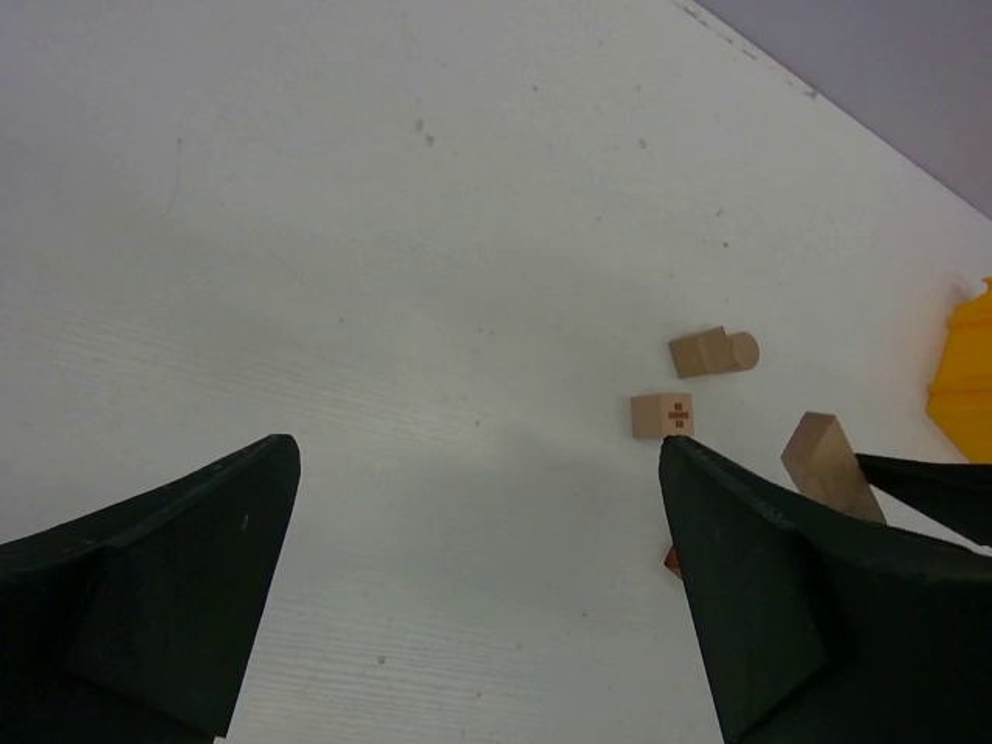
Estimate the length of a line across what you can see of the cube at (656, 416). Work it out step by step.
Physical size ≈ 4.1 cm
Edge pixels: (631, 418), (691, 414)
Size in the image = √((691 − 631)² + (418 − 414)²) = 60 px
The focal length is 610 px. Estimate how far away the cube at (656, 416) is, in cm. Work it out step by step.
Depth = focal length × physical size ÷ size in the image = 610 × 4.1 ÷ 60 = 41.7 cm
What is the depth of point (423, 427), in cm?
35.6
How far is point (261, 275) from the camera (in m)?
0.324
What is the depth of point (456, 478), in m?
0.362
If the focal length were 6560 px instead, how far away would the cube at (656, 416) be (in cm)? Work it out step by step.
Depth = focal length × physical size ÷ size in the image = 6560 × 4.1 ÷ 60 = 448.3 cm
